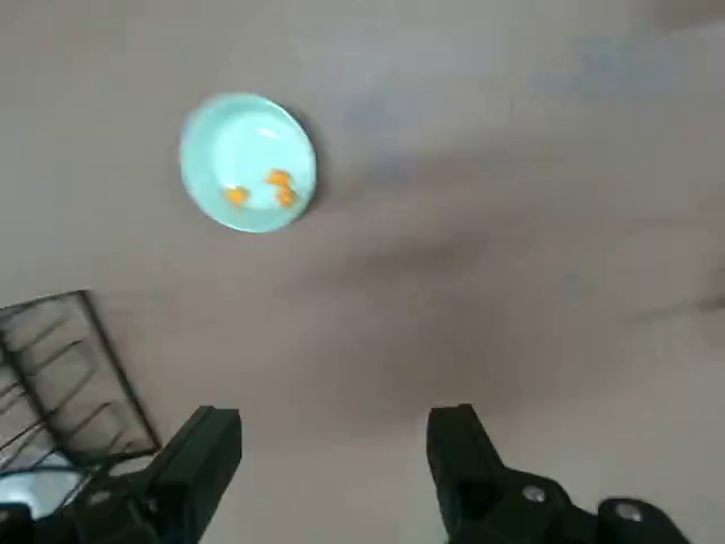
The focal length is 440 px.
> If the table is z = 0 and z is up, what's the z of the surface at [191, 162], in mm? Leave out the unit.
39
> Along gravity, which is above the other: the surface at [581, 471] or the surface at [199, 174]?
surface at [199, 174]
